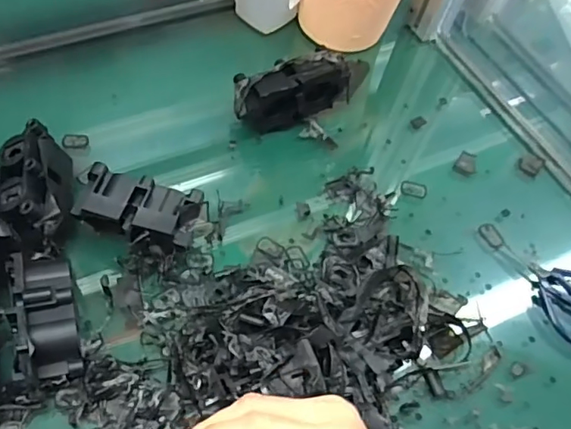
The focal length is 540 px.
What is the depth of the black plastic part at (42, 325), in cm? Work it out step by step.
Edges: (40, 252), (52, 382)
Physical size ≈ 9.7 cm
Size in pixels = √((52 - 40)² + (382 - 252)²) = 131 px
Depth = focal length × physical size / size in pixels = 540 × 9.7 / 131 = 40.0 cm
